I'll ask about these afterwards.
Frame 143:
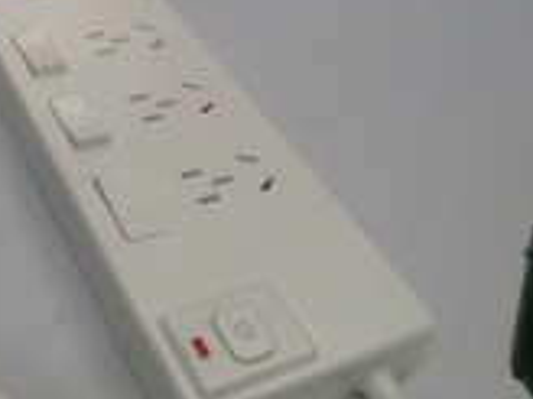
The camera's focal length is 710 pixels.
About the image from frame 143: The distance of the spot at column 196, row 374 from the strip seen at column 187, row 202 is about 2.6 inches.
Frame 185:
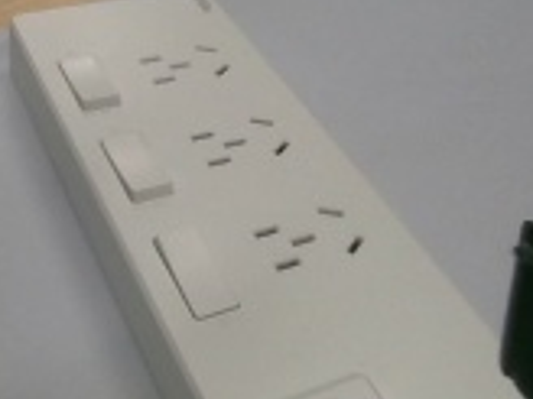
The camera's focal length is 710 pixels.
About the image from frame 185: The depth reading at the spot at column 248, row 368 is 7.0 inches.
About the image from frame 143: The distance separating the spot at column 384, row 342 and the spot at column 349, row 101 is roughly 6.0 inches.
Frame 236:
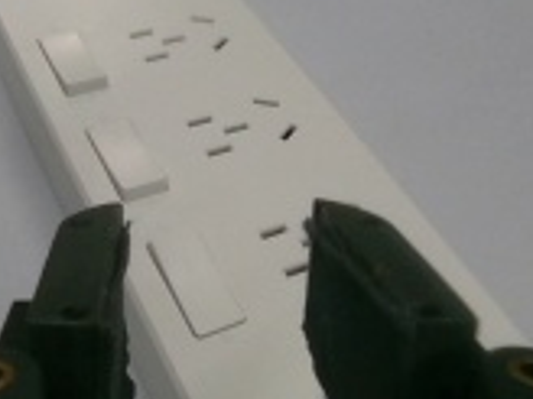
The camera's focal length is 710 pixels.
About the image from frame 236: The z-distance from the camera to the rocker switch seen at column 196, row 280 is 6.9 inches.
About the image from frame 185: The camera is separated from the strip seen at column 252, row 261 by 8.0 inches.
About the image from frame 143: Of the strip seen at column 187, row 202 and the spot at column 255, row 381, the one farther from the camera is the strip seen at column 187, row 202.
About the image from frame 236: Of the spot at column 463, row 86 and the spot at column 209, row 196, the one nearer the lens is the spot at column 209, row 196.
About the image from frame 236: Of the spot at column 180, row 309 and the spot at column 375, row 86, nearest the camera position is the spot at column 180, row 309.
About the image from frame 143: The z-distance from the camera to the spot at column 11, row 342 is 8.2 inches.
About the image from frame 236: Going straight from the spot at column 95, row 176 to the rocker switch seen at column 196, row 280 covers 1.7 inches.
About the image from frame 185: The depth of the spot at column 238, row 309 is 7.5 inches.
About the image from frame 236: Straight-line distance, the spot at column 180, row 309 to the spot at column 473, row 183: 5.0 inches.
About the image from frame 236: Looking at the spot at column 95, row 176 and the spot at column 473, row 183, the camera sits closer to the spot at column 95, row 176.
